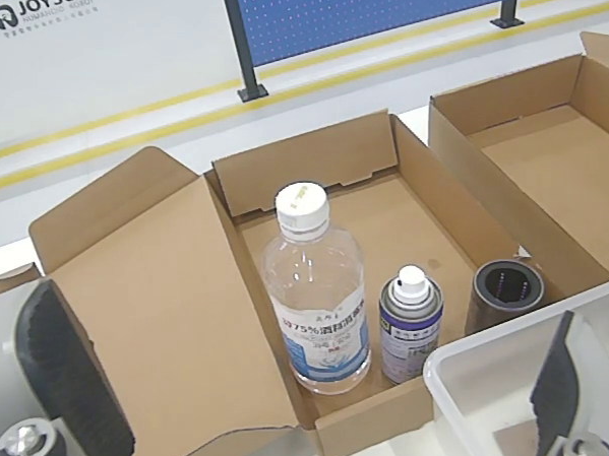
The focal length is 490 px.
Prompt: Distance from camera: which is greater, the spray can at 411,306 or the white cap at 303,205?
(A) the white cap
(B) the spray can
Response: B

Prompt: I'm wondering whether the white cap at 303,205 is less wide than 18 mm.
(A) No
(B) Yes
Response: A

